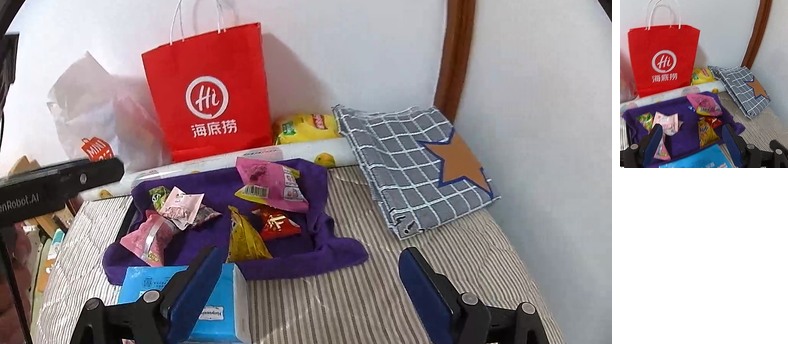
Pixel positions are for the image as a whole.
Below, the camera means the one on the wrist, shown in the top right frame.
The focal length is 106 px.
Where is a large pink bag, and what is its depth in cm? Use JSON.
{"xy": [706, 104], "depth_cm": 33.4}
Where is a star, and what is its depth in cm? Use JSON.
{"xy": [758, 88], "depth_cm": 51.1}
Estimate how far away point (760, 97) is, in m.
0.473
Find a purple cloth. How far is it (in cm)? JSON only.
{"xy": [683, 138], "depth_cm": 30.1}
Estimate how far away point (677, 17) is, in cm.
31.9
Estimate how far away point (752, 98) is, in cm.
45.3
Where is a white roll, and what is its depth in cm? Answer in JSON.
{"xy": [652, 101], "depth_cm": 34.9}
